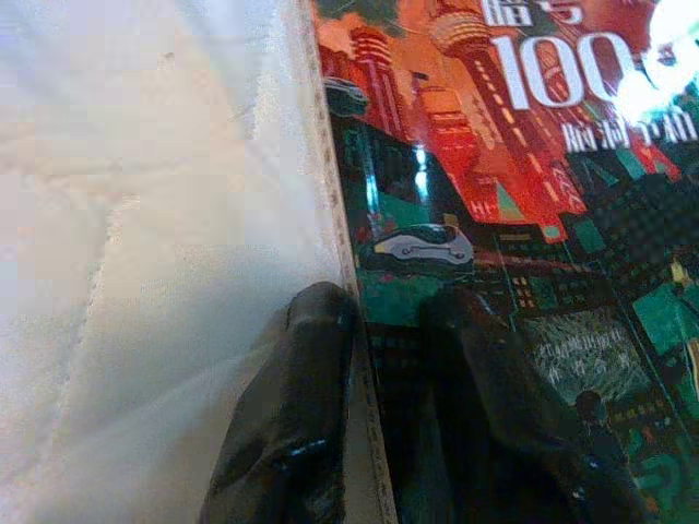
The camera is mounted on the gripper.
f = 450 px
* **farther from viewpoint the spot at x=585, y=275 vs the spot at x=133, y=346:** spot at x=585, y=275
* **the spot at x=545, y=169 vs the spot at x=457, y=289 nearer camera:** spot at x=457, y=289
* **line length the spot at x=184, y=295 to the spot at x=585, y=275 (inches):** 3.9
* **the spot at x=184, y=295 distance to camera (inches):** 3.8
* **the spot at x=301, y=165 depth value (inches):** 4.3
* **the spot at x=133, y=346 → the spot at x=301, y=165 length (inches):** 2.2
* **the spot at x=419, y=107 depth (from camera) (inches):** 4.6
